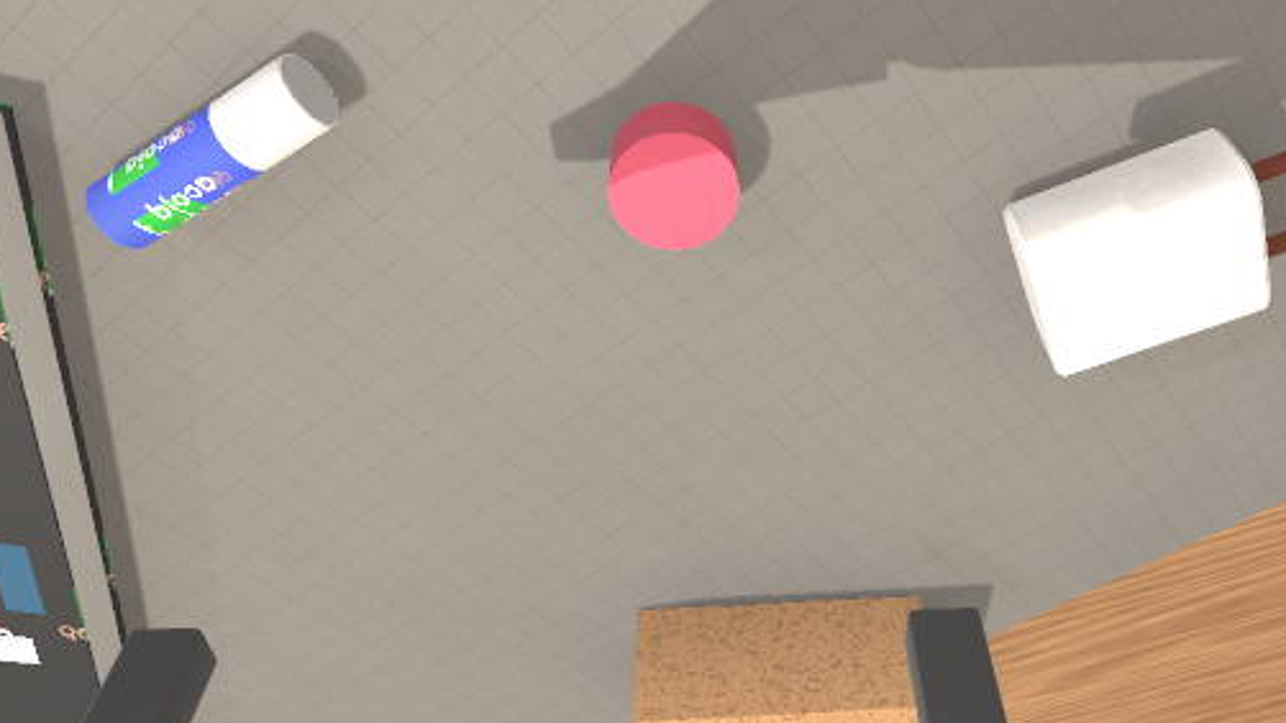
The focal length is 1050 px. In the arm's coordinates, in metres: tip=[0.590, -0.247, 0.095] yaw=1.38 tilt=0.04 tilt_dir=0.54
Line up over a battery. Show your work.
Battery: pixel (213, 152)
Where the gripper would land: (599, 230)
Gap right in the image ≈ -0.065 m
Gap up in the image ≈ 0.028 m
Image right, in the arm's axes = (cos(yaw), sin(yaw)) = (cos(1.38), sin(1.38)) = (0.190, 0.982)
Image up, in the arm's axes = (-sin(yaw), cos(yaw)) = (-0.982, 0.190)
Move = gap right × image right + gap up × image up = -0.065 × (0.190, 0.982) + 0.028 × (-0.982, 0.190) = (-0.040, -0.059) m
Goal = tip + move = (0.590, -0.247) + (-0.040, -0.059) = (0.550, -0.306) m
Distance to move = √((-0.040)² + (-0.059)²) = 0.071 m
Lined up already (within 0.02 m)? 0.071 ≥ 0.02, so no
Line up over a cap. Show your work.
Cap: pixel (675, 175)
Where the gripper would land: (599, 230)
Gap right in the image ≈ 0.018 m
Gap up in the image ≈ 0.020 m
Image right, in the arm's axes = (cos(yaw), sin(yaw)) = (cos(1.38), sin(1.38)) = (0.190, 0.982)
Image up, in the arm's axes = (-sin(yaw), cos(yaw)) = (-0.982, 0.190)
Move = gap right × image right + gap up × image up = 0.018 × (0.190, 0.982) + 0.020 × (-0.982, 0.190) = (-0.016, 0.021) m
Goal = tip + move = (0.590, -0.247) + (-0.016, 0.021) = (0.574, -0.226) m
Distance to move = √((-0.016)² + 0.021²) = 0.026 m
Lined up already (within 0.02 m)? 0.026 ≥ 0.02, so no
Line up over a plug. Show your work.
Plug: pixel (1154, 247)
Where the gripper would land: (599, 230)
Gap right in the image ≈ 0.108 m
Gap up in the image ≈ 0.007 m
Image right, in the arm's axes = (cos(yaw), sin(yaw)) = (cos(1.38), sin(1.38)) = (0.190, 0.982)
Image up, in the arm's axes = (-sin(yaw), cos(yaw)) = (-0.982, 0.190)
Move = gap right × image right + gap up × image up = 0.108 × (0.190, 0.982) + 0.007 × (-0.982, 0.190) = (0.014, 0.107) m
Goal = tip + move = (0.590, -0.247) + (0.014, 0.107) = (0.604, -0.140) m
Distance to move = √(0.014² + 0.107²) = 0.108 m
Lined up already (within 0.02 m)? 0.108 ≥ 0.02, so no
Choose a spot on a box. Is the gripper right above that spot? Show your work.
Box: pixel (777, 706)
Where the gripper would land: (599, 230)
Gap right in the image ≈ 0.036 m
Gap up in the image ≈ -0.124 m
Image right, in the arm's axes = (cos(yaw), sin(yaw)) = (cos(1.38), sin(1.38)) = (0.190, 0.982)
Image up, in the arm's axes = (-sin(yaw), cos(yaw)) = (-0.982, 0.190)
Move = gap right × image right + gap up × image up = 0.036 × (0.190, 0.982) + (-0.124) × (-0.982, 0.190) = (0.129, 0.012) m
Goal = tip + move = (0.590, -0.247) + (0.129, 0.012) = (0.719, -0.235) m
Distance to move = √(0.129² + 0.012²) = 0.130 m
Lined up (within 0.02 m)? 0.130 ≥ 0.02, so no
